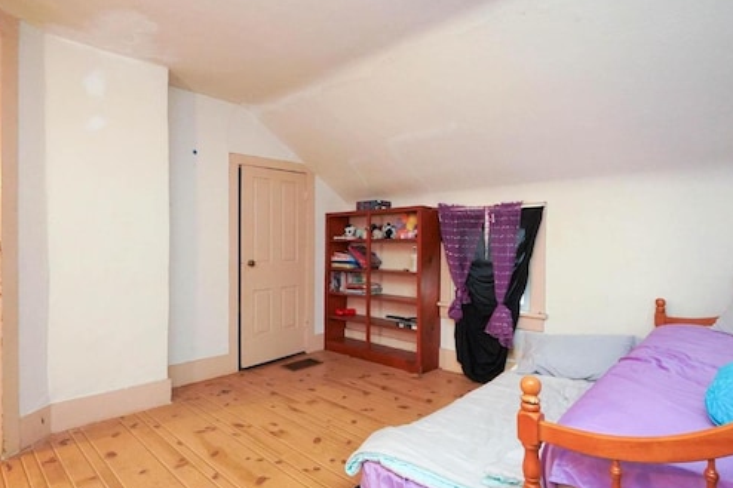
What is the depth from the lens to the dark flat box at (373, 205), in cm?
419.5
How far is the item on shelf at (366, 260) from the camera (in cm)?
441.4
